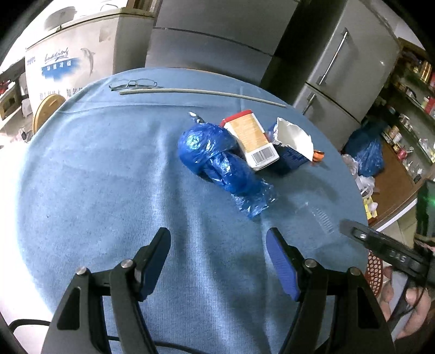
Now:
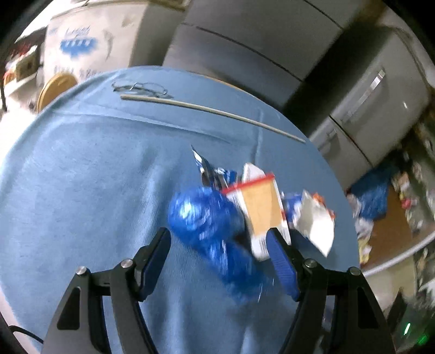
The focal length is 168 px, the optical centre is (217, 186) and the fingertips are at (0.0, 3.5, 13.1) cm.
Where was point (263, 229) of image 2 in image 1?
[253, 149]
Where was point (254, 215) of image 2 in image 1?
[243, 138]
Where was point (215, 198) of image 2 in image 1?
[211, 126]
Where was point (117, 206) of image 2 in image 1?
[135, 159]
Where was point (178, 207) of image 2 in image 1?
[185, 138]
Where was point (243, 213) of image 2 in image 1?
[234, 136]
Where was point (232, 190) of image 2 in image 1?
[223, 124]
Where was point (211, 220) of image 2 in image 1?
[211, 139]
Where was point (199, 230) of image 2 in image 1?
[203, 147]
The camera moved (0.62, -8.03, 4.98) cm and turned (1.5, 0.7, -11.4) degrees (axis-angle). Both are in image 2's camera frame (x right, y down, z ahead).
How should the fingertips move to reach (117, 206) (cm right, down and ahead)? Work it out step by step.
Match in image 1: (135, 159)
Lens distortion: too large to triangulate
Depth ≈ 16.7 cm
Right of the camera ≈ -11.4 cm
Down from the camera ≈ 2.3 cm
From the fingertips = (right, down, depth) − fingertips = (-11.4, 2.3, 16.7) − (0.0, 3.5, 13.1) = (-11.4, -1.2, 3.6) cm
Between the fingers? no
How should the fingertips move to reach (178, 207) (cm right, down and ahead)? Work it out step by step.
Match in image 1: (185, 138)
Lens distortion: small
With the camera's turn undone = (185, 138) rotated by (-1.5, -0.7, 11.4) degrees = (193, 137)
Shift in y = 137 − 207 = -70 px
Pixels from centre = 137 − 186 = -49 px
Depth = (focal length × move down − pixels from centre × move ahead) ÷ shift = (168 × (-8.03) − (-49) × 4.98) ÷ (-70) = (-1349.04 − (-244.02)) ÷ (-70) = -1105.02 ÷ (-70) = 15.8 cm
Right of the camera = (x − centre x) × depth ÷ focal length = (178 − 217) × 15.8 ÷ 168 = -3.7 cm
Down from the camera = (y − centre y) × depth ÷ focal length = (207 − 186) × 15.8 ÷ 168 = 2.0 cm
From the fingertips = (right, down, depth) − fingertips = (-3.7, 2.0, 15.8) − (0.0, 3.5, 13.1) = (-3.7, -1.5, 2.7) cm
Between the fingers? no
